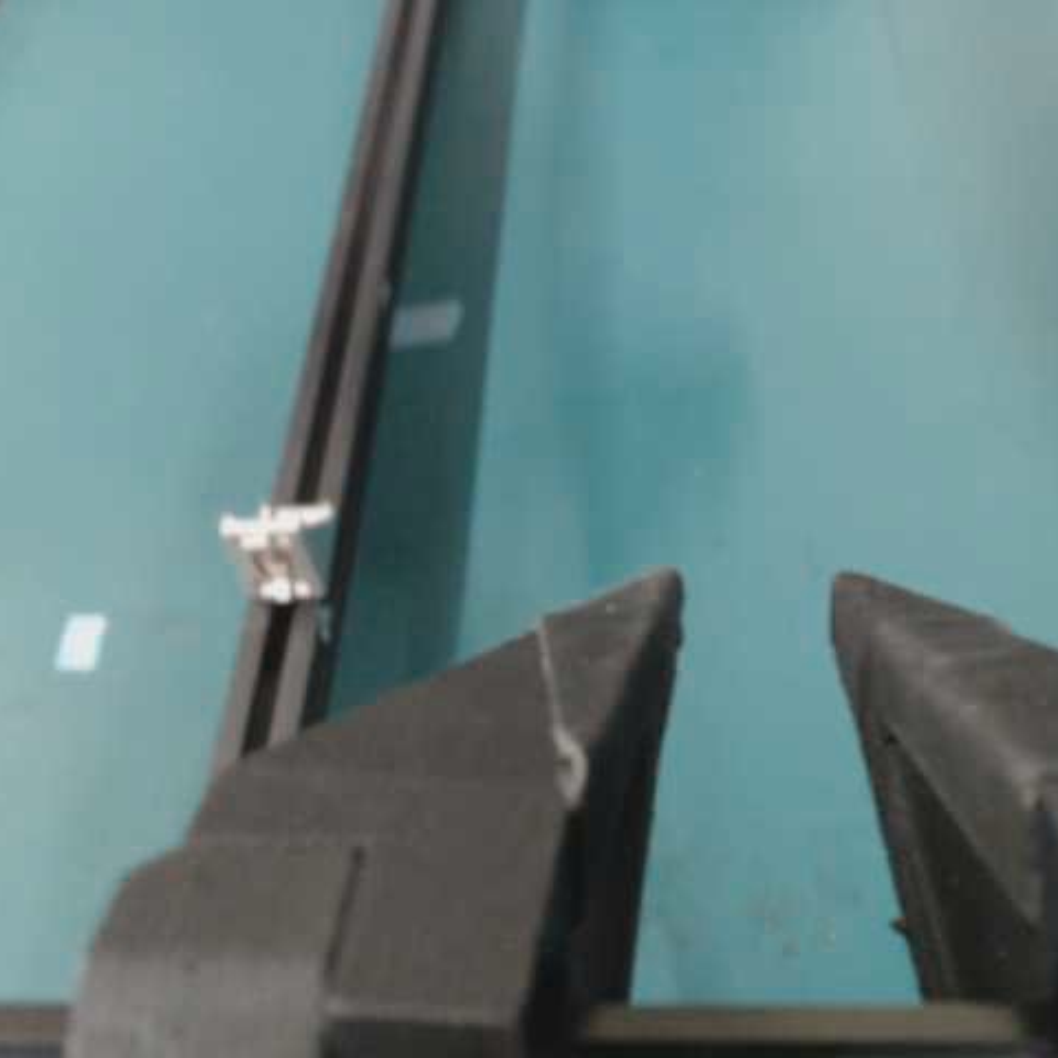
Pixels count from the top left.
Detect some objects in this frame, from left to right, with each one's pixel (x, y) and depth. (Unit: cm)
- white plastic clip: [278, 554]; 35.0 cm
- black metal rail: [285, 657]; 35.1 cm

